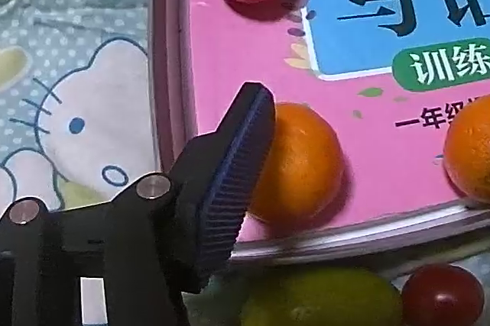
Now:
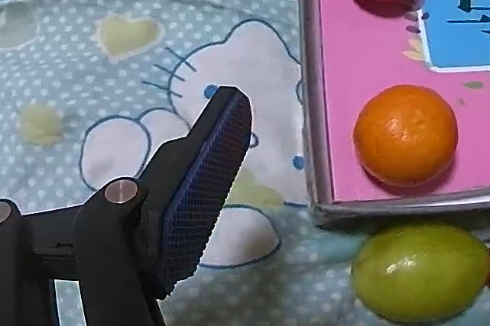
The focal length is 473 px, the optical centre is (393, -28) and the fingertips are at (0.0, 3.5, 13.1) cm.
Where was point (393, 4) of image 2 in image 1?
[269, 4]
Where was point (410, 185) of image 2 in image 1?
[294, 222]
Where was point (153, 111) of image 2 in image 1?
[18, 153]
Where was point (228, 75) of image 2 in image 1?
[95, 104]
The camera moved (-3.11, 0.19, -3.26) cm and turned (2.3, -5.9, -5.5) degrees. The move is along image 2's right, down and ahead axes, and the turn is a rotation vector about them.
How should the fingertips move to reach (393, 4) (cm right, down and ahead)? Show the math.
Same point in image 1: (269, 4)
Lens distortion: small
Corrected for the turn = (269, 4) rotated by (-2.3, 5.9, 5.5) degrees = (316, 13)
Parallax in x = 316 − 393 = -77 px
Pixels from centre = 316 − 393 = -77 px
Depth = (focal length × move right − pixels from centre × move ahead) ÷ parallax = (473 × (-3.11) − (-77) × (-3.26)) ÷ (-77) = (-1471.03 − 251.02) ÷ (-77) = -1722.05 ÷ (-77) = 22.4 cm
Right of the camera = (x − centre x) × depth ÷ focal length = (393 − 393) × 22.4 ÷ 473 = 0.0 cm
Down from the camera = (y − centre y) × depth ÷ focal length = (4 − (-28)) × 22.4 ÷ 473 = 1.5 cm
From the fingertips = (right, down, depth) − fingertips = (0.0, 1.5, 22.4) − (0.0, 3.5, 13.1) = (0.0, -2.0, 9.3) cm
Is that point where the fingertips would close? no
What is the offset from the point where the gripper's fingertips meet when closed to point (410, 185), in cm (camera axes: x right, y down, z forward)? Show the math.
Same point in image 1: (294, 222)
Lens distortion: too large to triangulate
Estimated depth ≈ 15.8 cm
Right of the camera ≈ 0.6 cm
Down from the camera ≈ 7.7 cm
From the fingertips = (right, down, depth) − fingertips = (0.6, 7.7, 15.8) − (0.0, 3.5, 13.1) = (0.6, 4.2, 2.7) cm
Is that point where the fingertips would close? no
